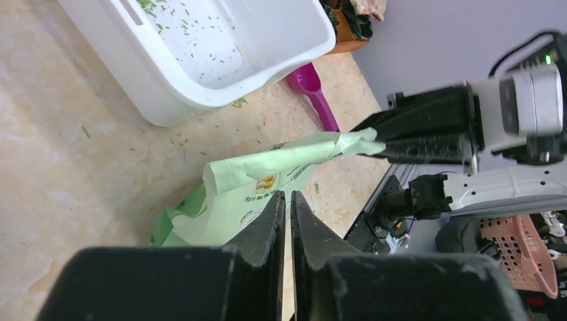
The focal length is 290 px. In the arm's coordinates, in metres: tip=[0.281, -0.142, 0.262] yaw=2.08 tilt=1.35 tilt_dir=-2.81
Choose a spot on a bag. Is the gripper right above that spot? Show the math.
Bag: at (243, 178)
Going straight down, the gripper lands at: (155, 248)
Error right in the picture ~ -0.007 m, after correcting for the viewing angle (in raw pixels, the point is right of the landing spot)
Error up in the picture ~ 0.021 m
Picture right, in the arm's axes = (cos(yaw), sin(yaw)) = (cos(2.08), sin(2.08)) = (-0.487, 0.873)
Picture up, in the arm's axes = (-sin(yaw), cos(yaw)) = (-0.873, -0.487)
Move = error right * picture right + error up * picture up = -0.007 * (-0.487, 0.873) + 0.021 * (-0.873, -0.487) = (-0.015, -0.016) m
Target = tip + move = (0.281, -0.142) + (-0.015, -0.016) = (0.266, -0.158) m
Length of the move = sqrt((-0.015)**2 + (-0.016)**2) = 0.022 m
Lined up (within 0.02 m)? 0.022 >= 0.02, so no
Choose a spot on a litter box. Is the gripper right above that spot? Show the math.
Litter box: at (190, 53)
Going straight down, the gripper lands at: (155, 248)
Error right in the picture ~ -0.005 m, after correcting for the viewing angle (in raw pixels, the point is right of the landing spot)
Error up in the picture ~ 0.285 m
Picture right, in the arm's axes = (cos(yaw), sin(yaw)) = (cos(2.08), sin(2.08)) = (-0.487, 0.873)
Picture up, in the arm's axes = (-sin(yaw), cos(yaw)) = (-0.873, -0.487)
Move = error right * picture right + error up * picture up = -0.005 * (-0.487, 0.873) + 0.285 * (-0.873, -0.487) = (-0.246, -0.143) m
Target = tip + move = (0.281, -0.142) + (-0.246, -0.143) = (0.035, -0.285) m
Length of the move = sqrt((-0.246)**2 + (-0.143)**2) = 0.285 m
Lined up (within 0.02 m)? 0.285 >= 0.02, so no
